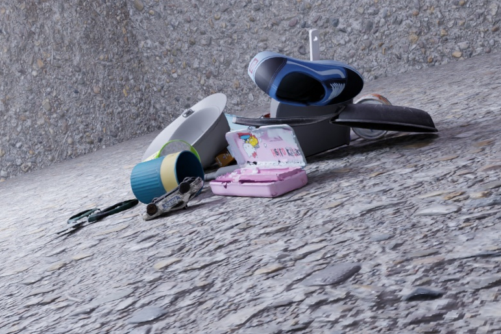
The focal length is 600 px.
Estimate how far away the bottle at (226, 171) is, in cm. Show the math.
Edge pixels: (205, 180), (242, 165)
True size across the line of sight ~ 7.4 cm
Size in the image = sqrt((242 - 205)**2 + (180 - 165)**2) = 40 px
Distance = focal length * true size / size in the image = 600 * 7.4 / 40 = 111.0 cm
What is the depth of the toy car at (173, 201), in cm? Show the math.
Edge pixels: (144, 220), (203, 180)
True size across the line of sight ~ 11.5 cm
Size in the image = sqrt((203 - 144)**2 + (220 - 180)**2) = 71 px
Distance = focal length * true size / size in the image = 600 * 11.5 / 71 = 97.2 cm
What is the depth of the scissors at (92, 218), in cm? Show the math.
Edge pixels: (55, 234), (137, 199)
True size across the line of sight ~ 15.8 cm
Size in the image = sqrt((137 - 55)**2 + (234 - 199)**2) = 89 px
Distance = focal length * true size / size in the image = 600 * 15.8 / 89 = 106.5 cm
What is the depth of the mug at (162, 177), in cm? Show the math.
Edge pixels: (131, 188), (198, 158)
True size across the line of sight ~ 13.3 cm
Size in the image = sqrt((198 - 131)**2 + (188 - 158)**2) = 73 px
Distance = focal length * true size / size in the image = 600 * 13.3 / 73 = 109.3 cm
